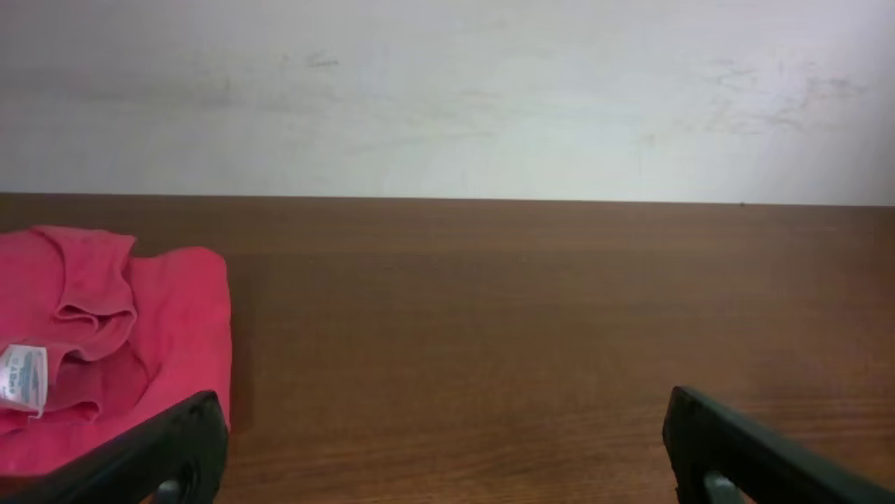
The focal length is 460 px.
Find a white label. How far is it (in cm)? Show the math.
Location: (23, 361)
Edges: (23, 346), (23, 410)
Apparent size = 410 - 346 = 64 px
Physical size ≈ 3.6 cm
Distance = focal length · physical size / apparent size = 460 · 3.6 / 64 = 25.9 cm
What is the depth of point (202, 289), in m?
0.352
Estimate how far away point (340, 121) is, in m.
0.568
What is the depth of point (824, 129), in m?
0.680
